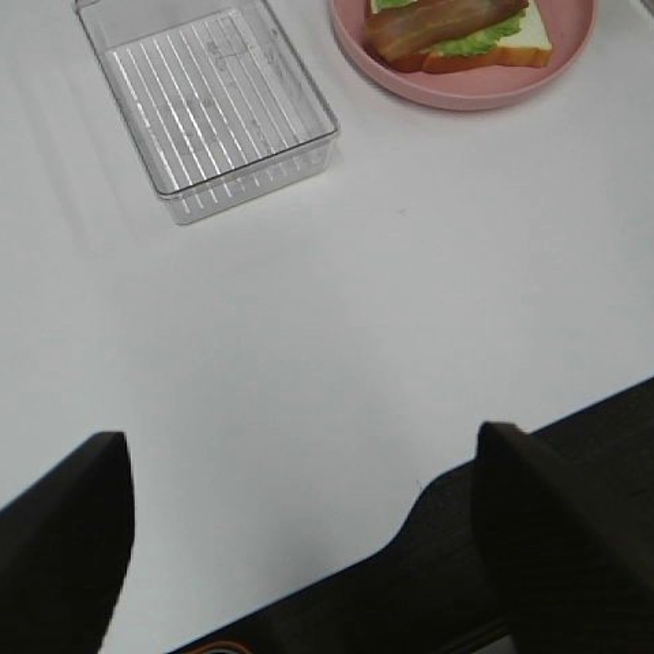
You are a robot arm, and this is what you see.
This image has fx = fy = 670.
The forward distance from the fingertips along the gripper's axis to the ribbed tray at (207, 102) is 43.9cm.
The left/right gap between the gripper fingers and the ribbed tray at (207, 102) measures 6.4cm to the left.
